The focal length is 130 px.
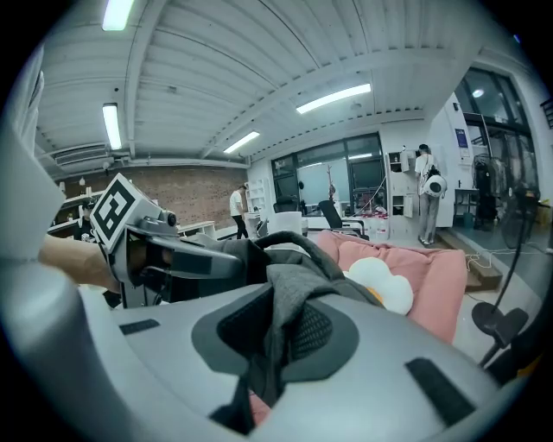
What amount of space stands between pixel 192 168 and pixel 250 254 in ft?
15.046

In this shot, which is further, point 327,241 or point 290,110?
point 290,110

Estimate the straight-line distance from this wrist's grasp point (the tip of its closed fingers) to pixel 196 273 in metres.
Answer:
0.074

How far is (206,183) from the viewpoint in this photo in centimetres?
383.7

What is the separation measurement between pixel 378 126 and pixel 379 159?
2.818 feet

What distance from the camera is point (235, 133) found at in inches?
113.83

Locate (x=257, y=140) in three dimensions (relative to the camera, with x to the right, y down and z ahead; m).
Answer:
(-0.647, -2.416, 3.553)

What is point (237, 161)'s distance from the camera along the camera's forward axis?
4.434m

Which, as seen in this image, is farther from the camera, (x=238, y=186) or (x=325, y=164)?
(x=238, y=186)

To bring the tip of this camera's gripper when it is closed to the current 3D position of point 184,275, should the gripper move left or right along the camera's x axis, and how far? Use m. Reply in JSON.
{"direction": "left", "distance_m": 0.086}

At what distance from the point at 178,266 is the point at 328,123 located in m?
4.112

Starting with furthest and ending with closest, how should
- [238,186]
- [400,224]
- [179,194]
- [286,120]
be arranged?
[238,186] → [179,194] → [286,120] → [400,224]

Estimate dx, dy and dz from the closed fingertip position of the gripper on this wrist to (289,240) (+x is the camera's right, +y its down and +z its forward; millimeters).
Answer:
(20, -28, 49)

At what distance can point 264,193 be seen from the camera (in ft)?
14.747

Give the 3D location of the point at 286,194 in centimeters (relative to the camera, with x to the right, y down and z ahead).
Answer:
(25.5, -90.8, 459.5)

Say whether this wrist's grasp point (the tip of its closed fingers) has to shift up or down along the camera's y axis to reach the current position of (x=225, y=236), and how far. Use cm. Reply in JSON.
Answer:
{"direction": "down", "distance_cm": 53.2}

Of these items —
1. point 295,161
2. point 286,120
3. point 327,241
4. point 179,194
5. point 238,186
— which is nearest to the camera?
point 327,241

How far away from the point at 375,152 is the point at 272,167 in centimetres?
335.0

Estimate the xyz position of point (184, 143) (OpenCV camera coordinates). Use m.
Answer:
(-2.499, -2.015, 2.693)

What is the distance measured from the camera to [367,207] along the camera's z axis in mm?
3229

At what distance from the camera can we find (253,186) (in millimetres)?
4714

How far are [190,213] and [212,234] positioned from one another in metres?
0.949

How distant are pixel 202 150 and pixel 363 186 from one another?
4823 mm

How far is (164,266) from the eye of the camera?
10.2cm

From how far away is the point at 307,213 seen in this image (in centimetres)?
431.8

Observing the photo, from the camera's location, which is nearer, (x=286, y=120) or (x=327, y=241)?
(x=327, y=241)

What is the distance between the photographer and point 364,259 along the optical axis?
1.434 feet
